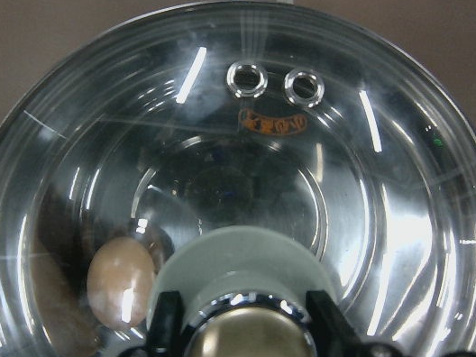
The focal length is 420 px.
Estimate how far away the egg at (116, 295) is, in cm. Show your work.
True size ≈ 5.3 cm
Edges: (109, 327), (129, 238)
Size in the image = √((129 − 109)² + (327 − 238)²) = 91 px
Depth = focal length × true size ÷ size in the image = 420 × 5.3 ÷ 91 = 24.5 cm
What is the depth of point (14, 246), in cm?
19.3
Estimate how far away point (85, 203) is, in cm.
23.5
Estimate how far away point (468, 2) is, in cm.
30.3
